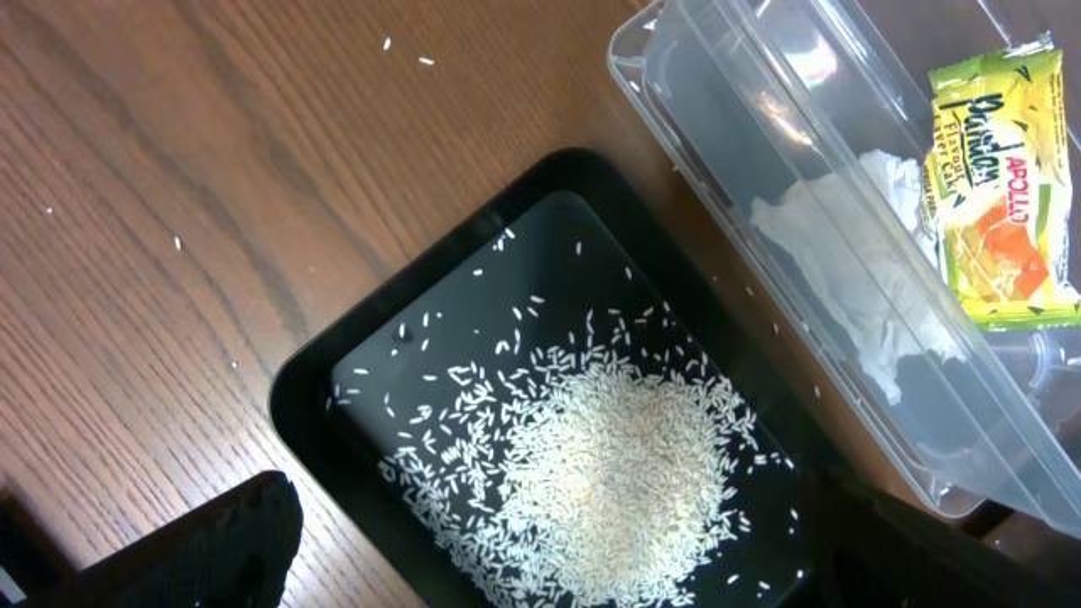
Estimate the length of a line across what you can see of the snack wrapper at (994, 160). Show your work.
True span ≈ 13.0 cm
Endpoints: (986, 55), (1007, 326)
Apparent span = √((1007 − 986)² + (326 − 55)²) = 272 px
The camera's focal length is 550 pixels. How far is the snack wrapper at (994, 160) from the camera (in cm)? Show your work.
Depth = focal length × true span / apparent span = 550 × 13.0 / 272 = 26.3 cm
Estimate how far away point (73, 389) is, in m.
0.254
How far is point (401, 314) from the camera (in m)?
0.272
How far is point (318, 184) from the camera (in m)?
0.272
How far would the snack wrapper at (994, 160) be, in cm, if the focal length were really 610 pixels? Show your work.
Depth = focal length × true span / apparent span = 610 × 13.0 / 272 = 29.2 cm
